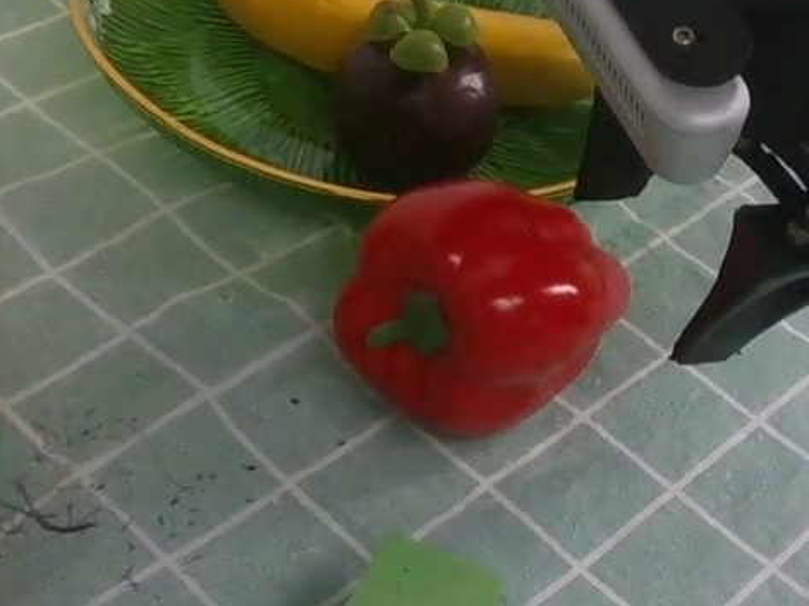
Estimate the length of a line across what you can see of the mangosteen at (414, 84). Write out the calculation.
Actual span: about 5.8 cm
Endpoints: (333, 105), (488, 67)
Span in the image = sqrt((488 - 333)^2 + (105 - 67)^2) = 160 px
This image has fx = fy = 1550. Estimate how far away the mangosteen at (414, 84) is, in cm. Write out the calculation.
Depth = focal length * actual span / span in the image = 1550 * 5.8 / 160 = 56.2 cm
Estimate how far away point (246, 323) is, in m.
0.541
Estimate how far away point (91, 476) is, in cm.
48.1
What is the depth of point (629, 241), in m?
0.603
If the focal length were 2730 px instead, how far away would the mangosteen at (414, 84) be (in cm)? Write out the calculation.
Depth = focal length * actual span / span in the image = 2730 * 5.8 / 160 = 99.0 cm
